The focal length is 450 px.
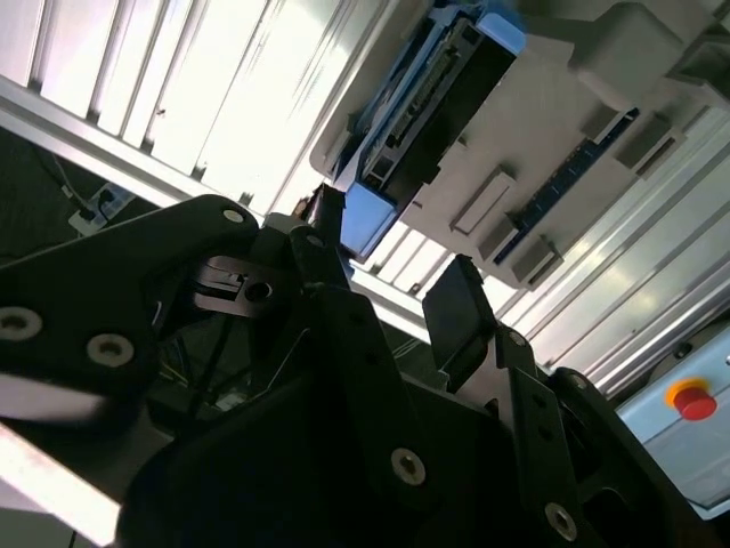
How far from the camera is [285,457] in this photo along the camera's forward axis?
0.068 metres

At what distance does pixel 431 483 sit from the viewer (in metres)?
0.065

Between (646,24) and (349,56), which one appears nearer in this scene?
(646,24)

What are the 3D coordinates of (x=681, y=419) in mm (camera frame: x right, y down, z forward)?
(298, 139, 418)

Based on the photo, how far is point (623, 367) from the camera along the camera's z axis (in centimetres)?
43.5

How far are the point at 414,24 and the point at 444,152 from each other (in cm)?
15.0

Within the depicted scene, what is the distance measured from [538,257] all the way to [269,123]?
0.224 metres

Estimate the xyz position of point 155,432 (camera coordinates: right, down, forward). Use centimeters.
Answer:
(-3.1, 2.4, 6.7)

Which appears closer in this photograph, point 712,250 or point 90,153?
point 90,153

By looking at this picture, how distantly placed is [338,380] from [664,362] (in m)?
0.439

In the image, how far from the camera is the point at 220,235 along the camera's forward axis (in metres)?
0.099

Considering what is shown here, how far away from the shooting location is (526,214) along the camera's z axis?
0.334 metres

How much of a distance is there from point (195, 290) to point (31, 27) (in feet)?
1.008

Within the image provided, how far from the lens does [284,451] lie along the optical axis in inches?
2.70

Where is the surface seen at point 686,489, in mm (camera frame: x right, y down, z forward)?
(347, 235, 480)

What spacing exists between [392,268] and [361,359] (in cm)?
30.4

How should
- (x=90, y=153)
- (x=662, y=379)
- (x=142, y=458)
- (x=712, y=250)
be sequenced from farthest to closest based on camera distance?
(x=662, y=379) > (x=712, y=250) > (x=90, y=153) > (x=142, y=458)

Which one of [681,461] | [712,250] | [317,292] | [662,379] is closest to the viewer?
[317,292]

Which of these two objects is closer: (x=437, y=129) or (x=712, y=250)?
(x=437, y=129)

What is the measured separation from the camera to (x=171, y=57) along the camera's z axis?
30.0 cm

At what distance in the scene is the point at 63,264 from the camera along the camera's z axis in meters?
0.073

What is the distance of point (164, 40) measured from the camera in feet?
0.967

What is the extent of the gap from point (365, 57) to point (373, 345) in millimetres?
262
